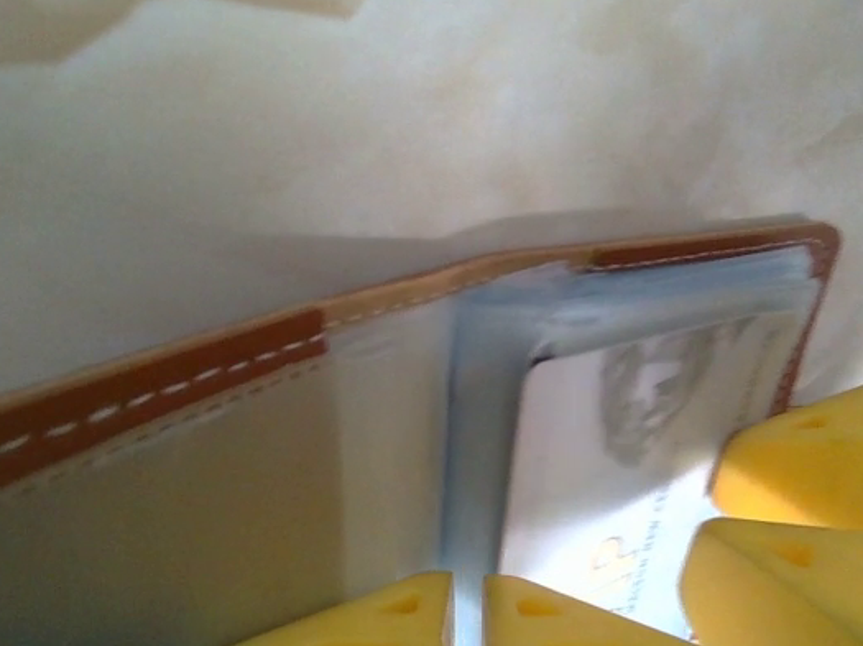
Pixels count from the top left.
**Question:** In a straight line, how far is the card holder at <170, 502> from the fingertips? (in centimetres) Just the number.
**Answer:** 4.8

